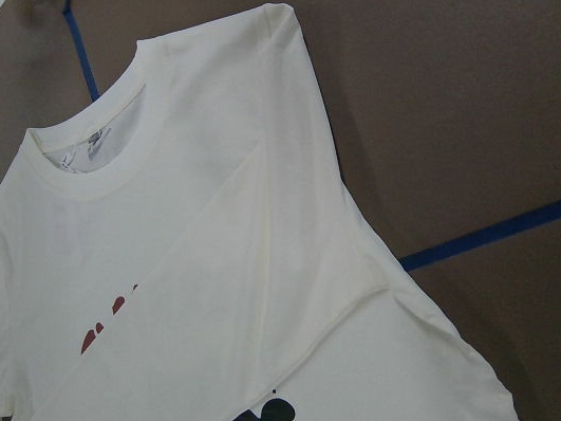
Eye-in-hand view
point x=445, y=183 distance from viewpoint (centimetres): 32.1
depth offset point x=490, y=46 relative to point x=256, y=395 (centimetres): -7.5
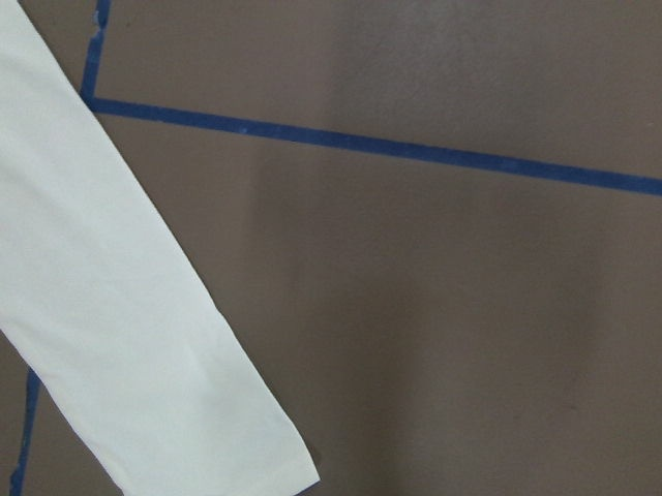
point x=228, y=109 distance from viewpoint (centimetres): 31.3
